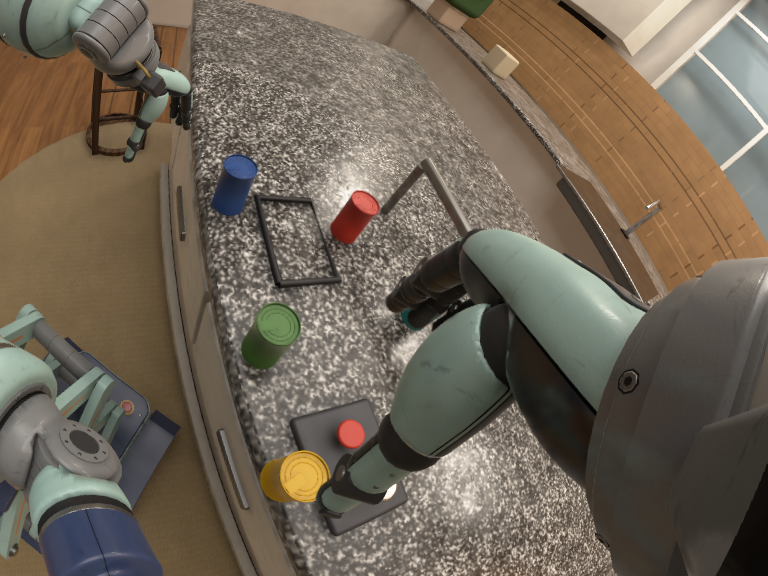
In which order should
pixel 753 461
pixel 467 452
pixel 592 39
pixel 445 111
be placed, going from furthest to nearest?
1. pixel 592 39
2. pixel 445 111
3. pixel 467 452
4. pixel 753 461

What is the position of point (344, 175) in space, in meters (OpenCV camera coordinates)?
(-0.089, -0.254, 0.805)

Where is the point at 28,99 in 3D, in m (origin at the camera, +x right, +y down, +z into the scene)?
(-2.085, -1.106, 1.237)

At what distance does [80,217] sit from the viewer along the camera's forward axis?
122.0cm

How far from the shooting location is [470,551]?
0.486m

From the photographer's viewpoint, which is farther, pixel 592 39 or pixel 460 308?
pixel 592 39

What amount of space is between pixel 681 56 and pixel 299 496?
3.642 m

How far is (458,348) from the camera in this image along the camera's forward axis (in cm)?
8.9

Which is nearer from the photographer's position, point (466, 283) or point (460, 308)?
point (466, 283)

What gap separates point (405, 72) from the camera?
1452 millimetres

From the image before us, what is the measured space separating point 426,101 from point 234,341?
127.3cm

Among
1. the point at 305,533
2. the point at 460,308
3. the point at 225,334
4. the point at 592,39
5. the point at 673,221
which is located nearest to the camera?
the point at 460,308

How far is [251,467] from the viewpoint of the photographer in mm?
480

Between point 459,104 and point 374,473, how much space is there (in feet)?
10.177

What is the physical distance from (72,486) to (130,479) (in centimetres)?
89.9

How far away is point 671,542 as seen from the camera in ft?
0.091

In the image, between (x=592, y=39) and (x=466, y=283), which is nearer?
(x=466, y=283)

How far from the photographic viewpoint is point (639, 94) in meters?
2.105

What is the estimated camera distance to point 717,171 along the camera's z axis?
1744 millimetres

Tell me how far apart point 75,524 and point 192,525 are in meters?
1.061

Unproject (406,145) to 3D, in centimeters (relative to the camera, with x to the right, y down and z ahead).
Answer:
(6.7, -42.5, 104.6)

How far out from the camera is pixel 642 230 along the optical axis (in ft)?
7.452

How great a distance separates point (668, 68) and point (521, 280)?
3511mm
